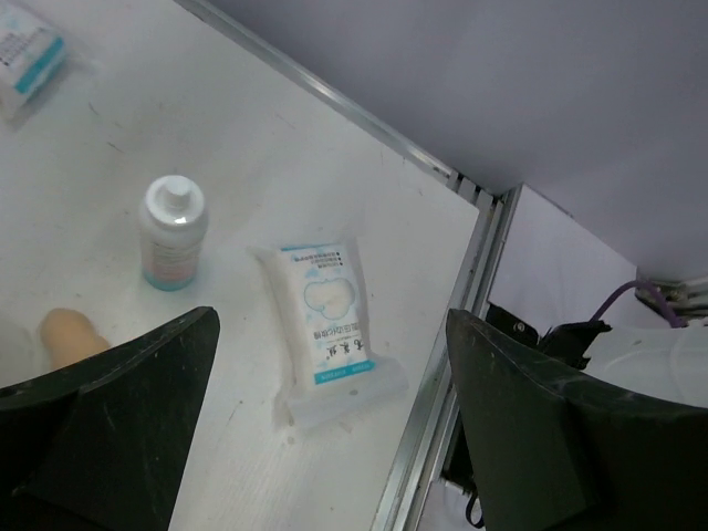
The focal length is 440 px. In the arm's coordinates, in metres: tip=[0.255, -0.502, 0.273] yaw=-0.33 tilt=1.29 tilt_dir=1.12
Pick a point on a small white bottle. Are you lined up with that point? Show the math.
Small white bottle: pixel (173, 209)
Going straight down, the gripper lands at: (221, 392)
Offset right in the image: about -0.059 m
Offset up in the image: about 0.089 m
Image right, in the arm's axes = (cos(yaw), sin(yaw)) = (cos(-0.33), sin(-0.33)) = (0.946, -0.324)
Image up, in the arm's axes = (-sin(yaw), cos(yaw)) = (0.324, 0.946)
Move = offset right * image right + offset up * image up = -0.059 * (0.946, -0.324) + 0.089 * (0.324, 0.946) = (-0.027, 0.103) m
Target = tip + move = (0.255, -0.502) + (-0.027, 0.103) = (0.228, -0.399) m
Distance to move = sqrt((-0.027)^2 + 0.103^2) = 0.106 m
Lined up (within 0.02 m)? 0.106 >= 0.02, so no
